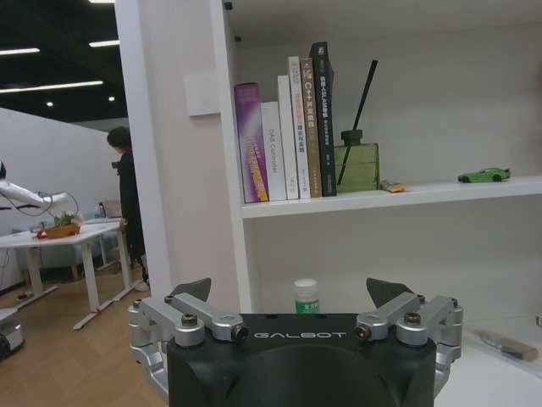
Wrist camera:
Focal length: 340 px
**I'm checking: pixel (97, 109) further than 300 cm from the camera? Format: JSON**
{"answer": true}

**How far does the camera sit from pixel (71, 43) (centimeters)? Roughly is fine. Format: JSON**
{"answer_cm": 514}

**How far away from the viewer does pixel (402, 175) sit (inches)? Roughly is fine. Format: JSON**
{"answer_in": 30}

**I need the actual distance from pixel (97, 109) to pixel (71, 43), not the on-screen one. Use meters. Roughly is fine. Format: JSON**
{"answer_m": 1.04}

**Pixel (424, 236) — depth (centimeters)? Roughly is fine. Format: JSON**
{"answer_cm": 78}

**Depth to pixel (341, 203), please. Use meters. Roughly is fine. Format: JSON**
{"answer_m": 0.53}

